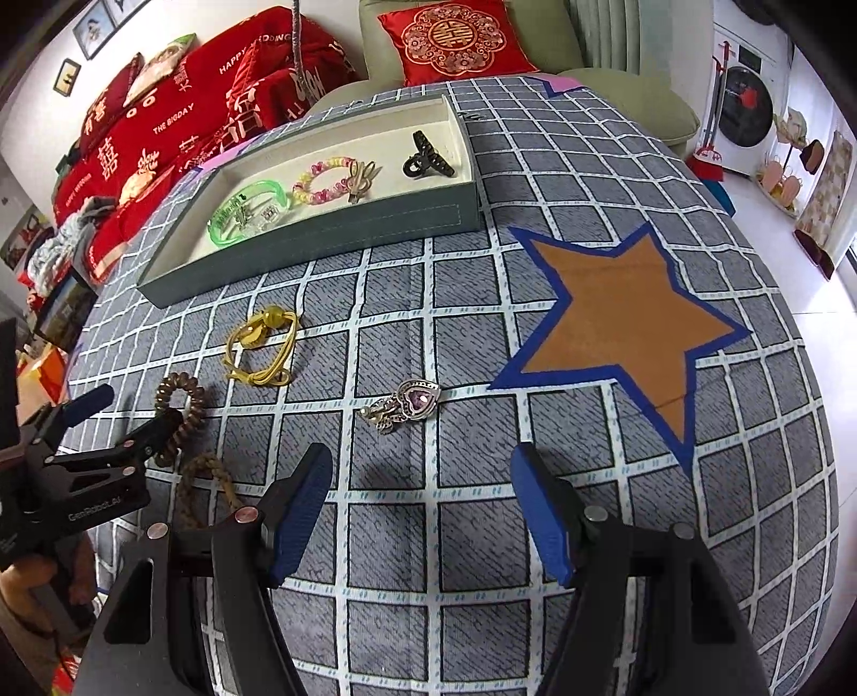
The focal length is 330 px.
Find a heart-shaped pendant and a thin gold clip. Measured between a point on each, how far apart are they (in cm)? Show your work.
Heart-shaped pendant: pixel (405, 405), depth: about 14.1 cm
Thin gold clip: pixel (360, 180), depth: about 23.0 cm
Difference across the image: about 17.0 cm
Depth difference = 23.0 - 14.1 = 8.9 cm
Distance = sqrt(difference across the image^2 + depth difference^2) = sqrt(17.0^2 + 8.9^2) = 19.2 cm
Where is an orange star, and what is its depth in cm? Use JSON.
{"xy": [627, 327], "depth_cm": 13.9}
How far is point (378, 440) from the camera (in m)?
0.140
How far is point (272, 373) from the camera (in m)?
0.158
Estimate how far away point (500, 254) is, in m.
0.174
